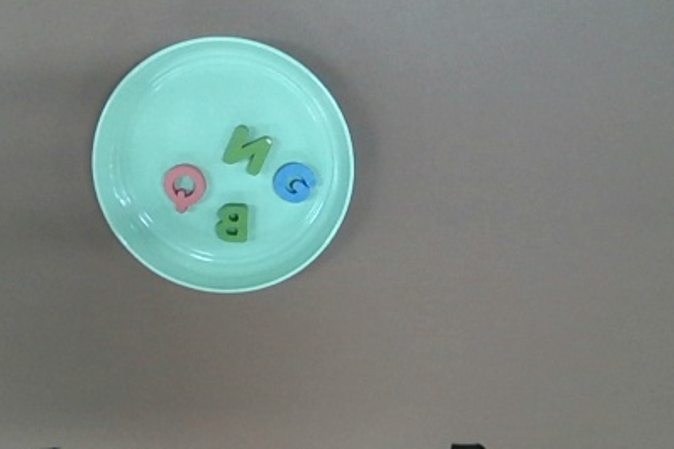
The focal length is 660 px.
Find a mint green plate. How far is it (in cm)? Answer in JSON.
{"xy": [253, 229], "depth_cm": 53.5}
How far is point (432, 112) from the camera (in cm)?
51.0
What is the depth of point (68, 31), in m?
0.491
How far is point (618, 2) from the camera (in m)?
0.486
